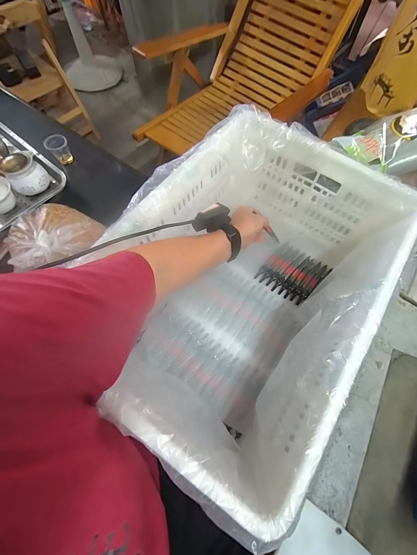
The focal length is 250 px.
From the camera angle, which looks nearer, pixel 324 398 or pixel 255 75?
pixel 324 398

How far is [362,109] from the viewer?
0.75 meters

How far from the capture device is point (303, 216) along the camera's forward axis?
52.8 centimetres

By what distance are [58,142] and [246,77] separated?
88.8cm

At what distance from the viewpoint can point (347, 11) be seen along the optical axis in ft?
2.81

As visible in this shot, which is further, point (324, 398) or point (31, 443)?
point (324, 398)

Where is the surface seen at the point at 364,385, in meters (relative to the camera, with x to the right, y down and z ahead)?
(0.229, 0.158, 0.333)

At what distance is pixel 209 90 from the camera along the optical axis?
3.718 feet

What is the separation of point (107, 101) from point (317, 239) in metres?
1.71

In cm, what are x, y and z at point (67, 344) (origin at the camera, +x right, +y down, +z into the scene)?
(-10.0, 5.0, 18.5)

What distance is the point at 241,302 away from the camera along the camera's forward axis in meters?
0.54

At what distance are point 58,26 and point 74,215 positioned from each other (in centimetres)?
212.5

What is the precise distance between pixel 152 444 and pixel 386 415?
12.49 inches

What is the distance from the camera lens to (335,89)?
1.21 metres

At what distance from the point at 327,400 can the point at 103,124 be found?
185.5 centimetres

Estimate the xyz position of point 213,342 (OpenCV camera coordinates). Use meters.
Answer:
(0.016, 0.138, 0.509)

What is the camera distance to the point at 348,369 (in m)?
0.26

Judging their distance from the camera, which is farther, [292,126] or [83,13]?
[83,13]

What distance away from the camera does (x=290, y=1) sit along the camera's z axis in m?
0.98

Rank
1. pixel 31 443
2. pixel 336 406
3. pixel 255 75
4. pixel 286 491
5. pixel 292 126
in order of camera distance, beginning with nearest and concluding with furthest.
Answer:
pixel 31 443
pixel 286 491
pixel 336 406
pixel 292 126
pixel 255 75

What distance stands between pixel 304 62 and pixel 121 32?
1.49 m

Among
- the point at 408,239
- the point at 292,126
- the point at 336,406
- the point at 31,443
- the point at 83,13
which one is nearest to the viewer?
the point at 31,443

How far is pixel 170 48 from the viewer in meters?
0.90
